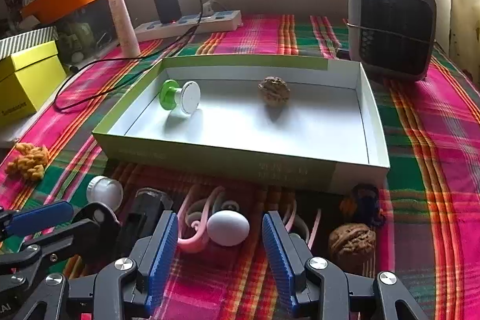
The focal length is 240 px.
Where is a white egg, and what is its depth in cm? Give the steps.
Pixel: (227, 227)
Edges: (207, 223), (248, 233)
Size in the image = √((248 − 207)² + (233 − 223)²) = 42 px
Physical size ≈ 2.5 cm
Depth = focal length × physical size ÷ size in the image = 240 × 2.5 ÷ 42 = 14.3 cm
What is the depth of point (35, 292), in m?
0.054
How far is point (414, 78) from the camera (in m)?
0.219
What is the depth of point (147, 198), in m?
0.160
